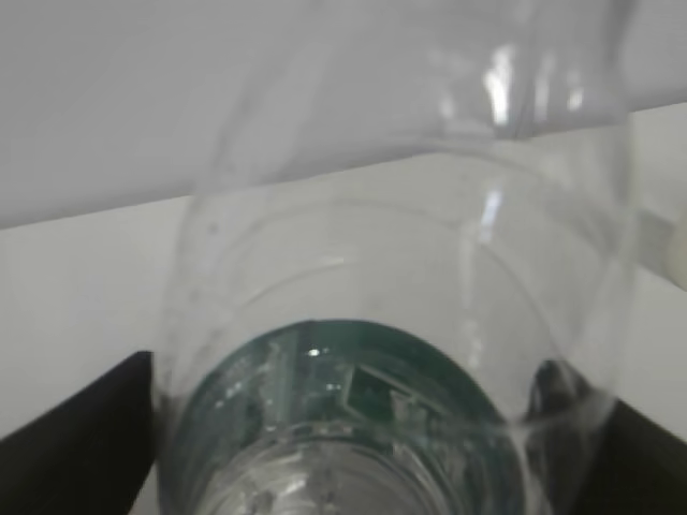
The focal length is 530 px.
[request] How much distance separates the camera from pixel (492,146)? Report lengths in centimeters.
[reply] 42.8 centimeters
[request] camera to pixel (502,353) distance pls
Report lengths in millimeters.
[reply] 232 millimeters
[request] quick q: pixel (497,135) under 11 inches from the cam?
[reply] No
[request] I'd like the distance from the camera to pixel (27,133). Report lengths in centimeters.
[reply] 23.4 centimeters
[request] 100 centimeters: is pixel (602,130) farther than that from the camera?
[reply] No
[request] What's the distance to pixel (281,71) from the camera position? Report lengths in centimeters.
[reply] 29.9 centimeters
